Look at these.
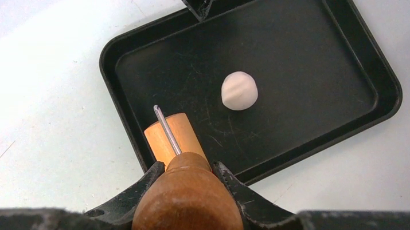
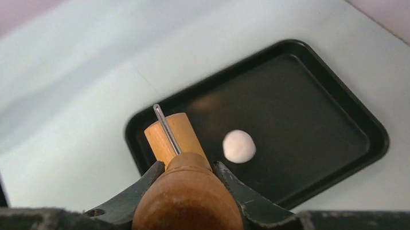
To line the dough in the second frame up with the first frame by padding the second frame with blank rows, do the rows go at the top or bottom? bottom
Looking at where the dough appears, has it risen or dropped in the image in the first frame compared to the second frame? risen
